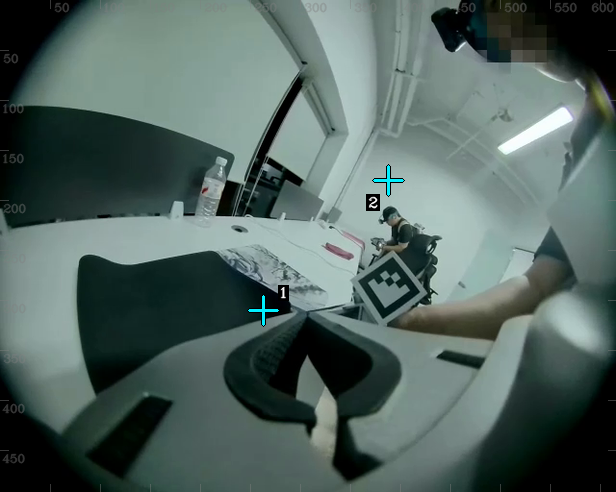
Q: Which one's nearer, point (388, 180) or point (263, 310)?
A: Point (263, 310).
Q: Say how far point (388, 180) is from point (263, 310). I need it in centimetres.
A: 281.3 centimetres.
